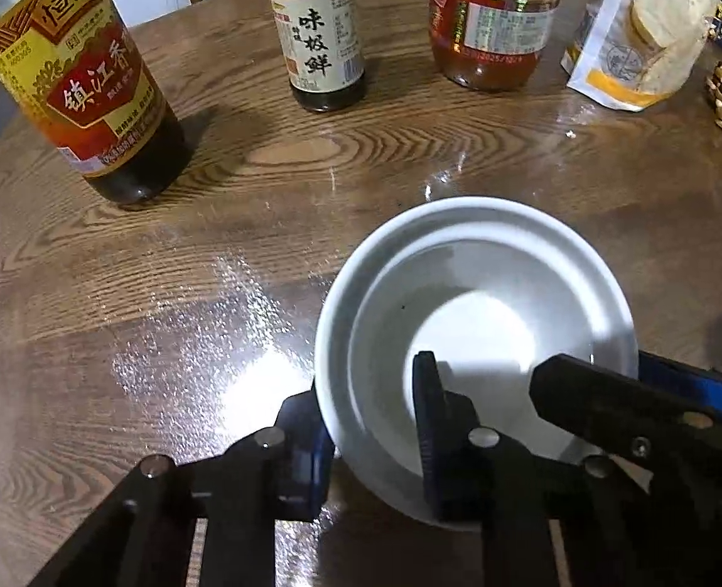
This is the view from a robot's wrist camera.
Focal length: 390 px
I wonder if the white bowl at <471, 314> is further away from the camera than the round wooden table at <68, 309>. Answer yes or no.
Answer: No.
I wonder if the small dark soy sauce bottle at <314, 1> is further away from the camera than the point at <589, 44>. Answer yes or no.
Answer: No.
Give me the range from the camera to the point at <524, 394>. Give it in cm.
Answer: 12.5
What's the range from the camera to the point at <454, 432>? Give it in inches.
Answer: 3.3
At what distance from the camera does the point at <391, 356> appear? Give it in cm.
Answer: 13.2
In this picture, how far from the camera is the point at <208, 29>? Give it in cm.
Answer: 25.4
